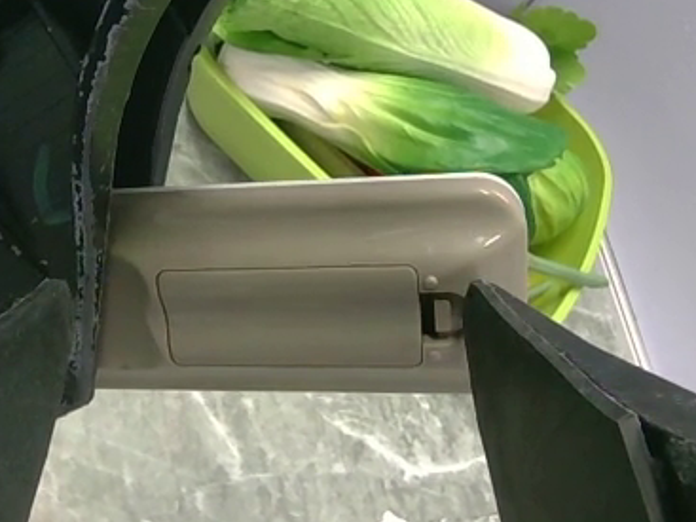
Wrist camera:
Find the depth of point (133, 464). (Unit: inches)

17.0

Estimate the real-world distance between point (249, 416) and point (368, 363). (Unit: inches)

13.4

how far between point (467, 111) and point (431, 486)
(Unit: inches)

10.2

From the camera's point of view, is point (467, 111) or point (368, 363) farther away?

point (467, 111)

What's the distance to point (249, 416) from the camera position? (Unit: inches)

19.0

How far off is point (169, 251) from whoever took this picture? (Unit: inches)

6.2

